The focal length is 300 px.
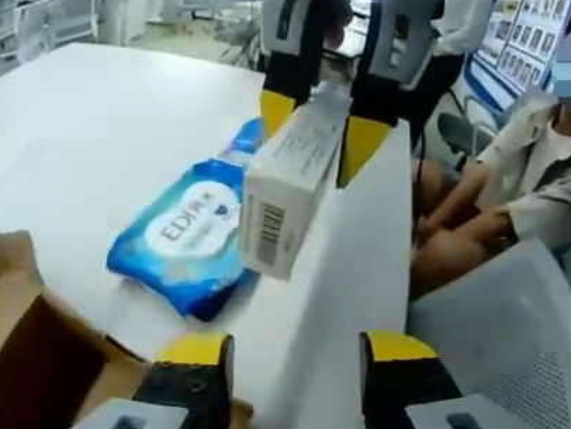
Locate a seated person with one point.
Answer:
(540,177)

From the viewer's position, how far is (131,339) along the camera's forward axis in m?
0.21

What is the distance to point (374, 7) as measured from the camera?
4.43 inches

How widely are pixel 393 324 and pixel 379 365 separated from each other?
0.719 feet

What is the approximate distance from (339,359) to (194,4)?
4761 millimetres

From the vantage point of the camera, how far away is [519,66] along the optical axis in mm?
1782

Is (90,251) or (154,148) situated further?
(154,148)

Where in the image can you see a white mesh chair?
[512, 346]

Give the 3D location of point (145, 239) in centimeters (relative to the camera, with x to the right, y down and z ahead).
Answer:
(-12.7, 2.4, 24.7)

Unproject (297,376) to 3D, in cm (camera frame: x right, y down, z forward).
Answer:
(0.9, 13.7, 22.4)

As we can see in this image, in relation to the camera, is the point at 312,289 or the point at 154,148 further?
the point at 154,148

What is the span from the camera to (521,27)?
172.7 centimetres

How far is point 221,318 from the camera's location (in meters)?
0.25

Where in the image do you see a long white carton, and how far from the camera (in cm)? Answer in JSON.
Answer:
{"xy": [280, 199], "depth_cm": 11.0}

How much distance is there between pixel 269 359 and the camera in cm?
23.1

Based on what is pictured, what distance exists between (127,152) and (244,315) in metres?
0.29

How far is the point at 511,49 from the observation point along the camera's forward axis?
6.355ft

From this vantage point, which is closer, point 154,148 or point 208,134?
point 154,148

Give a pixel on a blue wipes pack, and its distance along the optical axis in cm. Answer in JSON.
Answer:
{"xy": [182, 241], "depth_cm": 25.3}

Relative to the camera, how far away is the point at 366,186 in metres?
0.42

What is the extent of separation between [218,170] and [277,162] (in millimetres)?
233
